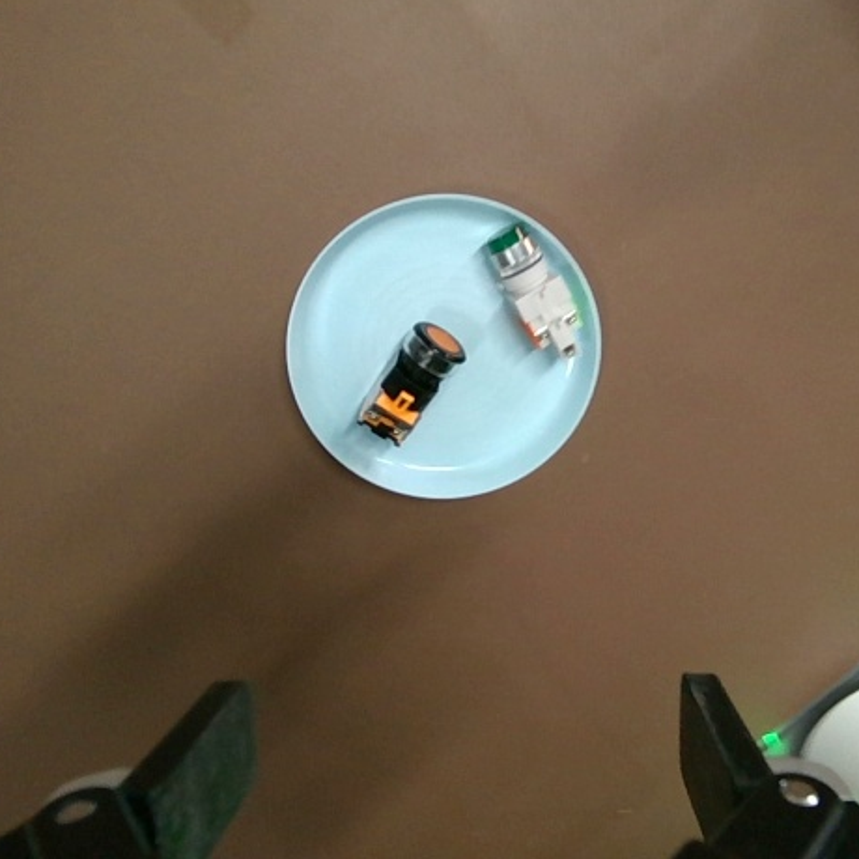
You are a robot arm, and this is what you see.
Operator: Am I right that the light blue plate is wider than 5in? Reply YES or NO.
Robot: YES
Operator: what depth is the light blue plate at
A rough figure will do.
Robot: 17in
